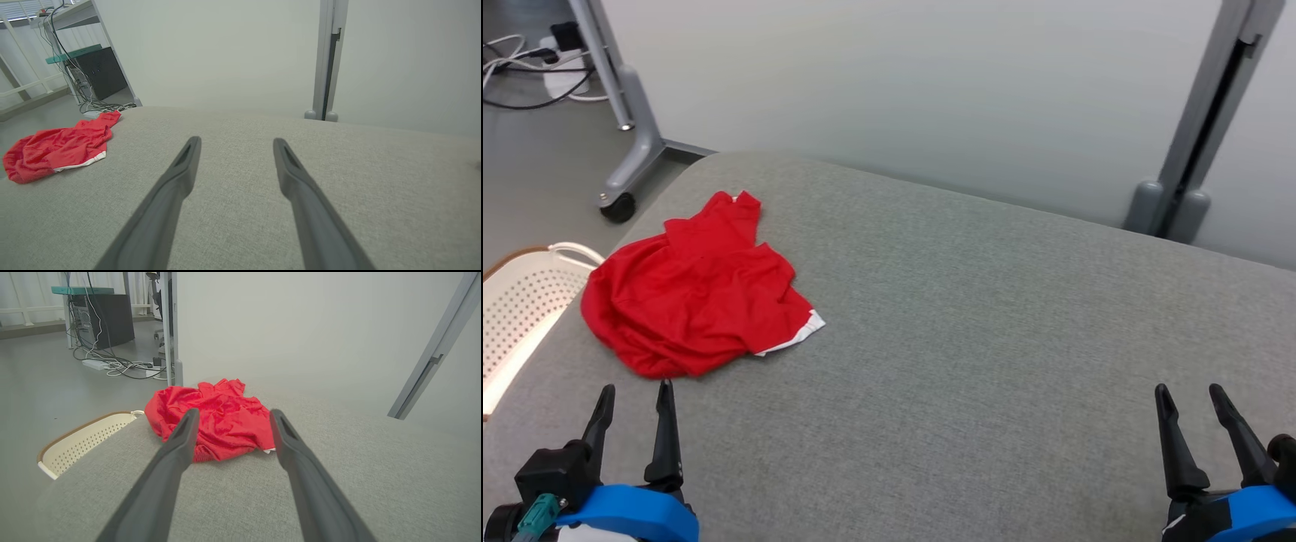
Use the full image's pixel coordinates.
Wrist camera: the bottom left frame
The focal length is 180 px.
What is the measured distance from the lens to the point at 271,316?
0.703 meters

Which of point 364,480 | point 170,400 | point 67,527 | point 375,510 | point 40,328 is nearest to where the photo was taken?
point 67,527

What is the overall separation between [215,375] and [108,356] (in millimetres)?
1189

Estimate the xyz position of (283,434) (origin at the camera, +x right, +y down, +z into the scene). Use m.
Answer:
(0.020, 0.014, 0.083)

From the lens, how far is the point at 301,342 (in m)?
0.698

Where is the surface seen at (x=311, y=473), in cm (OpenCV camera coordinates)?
(2.6, 2.5, 6.5)

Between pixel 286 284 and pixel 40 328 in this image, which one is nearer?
pixel 286 284

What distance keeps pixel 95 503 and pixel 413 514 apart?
36.7cm

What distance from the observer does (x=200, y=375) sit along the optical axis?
95.7 cm

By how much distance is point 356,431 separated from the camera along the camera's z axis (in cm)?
34.7

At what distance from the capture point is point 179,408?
30.3cm

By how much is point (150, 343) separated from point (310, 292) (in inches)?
72.45

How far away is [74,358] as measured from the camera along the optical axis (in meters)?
1.481

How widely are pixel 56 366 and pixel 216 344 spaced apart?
137.8 centimetres

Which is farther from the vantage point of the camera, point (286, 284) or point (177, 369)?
point (177, 369)

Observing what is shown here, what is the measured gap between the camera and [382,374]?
0.638m

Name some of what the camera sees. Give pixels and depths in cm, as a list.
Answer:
- dark computer tower (105, 319): 161.3 cm

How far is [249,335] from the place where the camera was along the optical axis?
0.765m
